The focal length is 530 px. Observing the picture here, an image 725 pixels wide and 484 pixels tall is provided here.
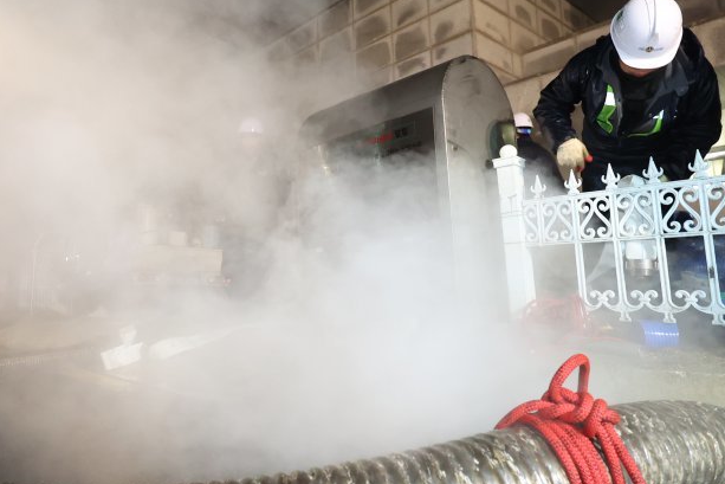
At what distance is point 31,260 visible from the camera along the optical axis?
311 inches

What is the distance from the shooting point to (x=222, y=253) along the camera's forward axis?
6.43 meters

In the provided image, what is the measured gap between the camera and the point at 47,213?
5.92 meters

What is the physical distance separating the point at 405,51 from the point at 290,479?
9.23 meters

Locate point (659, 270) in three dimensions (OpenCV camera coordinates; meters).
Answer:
(1.69, 0.14, 3.40)

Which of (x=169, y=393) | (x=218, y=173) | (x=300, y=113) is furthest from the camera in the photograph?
(x=300, y=113)

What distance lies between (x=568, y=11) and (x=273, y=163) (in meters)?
8.32

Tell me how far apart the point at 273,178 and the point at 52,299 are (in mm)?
4761

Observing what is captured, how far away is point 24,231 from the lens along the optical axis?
6.59 m

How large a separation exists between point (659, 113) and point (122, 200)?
5.38 m

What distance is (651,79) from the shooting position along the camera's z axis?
3.93m

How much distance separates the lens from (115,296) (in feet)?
21.9

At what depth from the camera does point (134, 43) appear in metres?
6.11

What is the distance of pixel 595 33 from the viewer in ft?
27.6

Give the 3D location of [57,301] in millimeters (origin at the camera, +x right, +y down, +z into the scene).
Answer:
(-5003, 938, 7998)

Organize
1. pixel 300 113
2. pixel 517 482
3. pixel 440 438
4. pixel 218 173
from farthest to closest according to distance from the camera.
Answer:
pixel 300 113 → pixel 218 173 → pixel 440 438 → pixel 517 482

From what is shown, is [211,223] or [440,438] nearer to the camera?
[440,438]

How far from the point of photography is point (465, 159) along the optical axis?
5.00 metres

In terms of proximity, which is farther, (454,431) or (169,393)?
(169,393)

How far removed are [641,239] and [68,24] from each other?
607 centimetres

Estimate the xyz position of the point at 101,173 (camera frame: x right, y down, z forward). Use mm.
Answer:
(-3061, -810, 5672)

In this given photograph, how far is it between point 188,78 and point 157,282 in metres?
2.74

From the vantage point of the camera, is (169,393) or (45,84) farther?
(45,84)
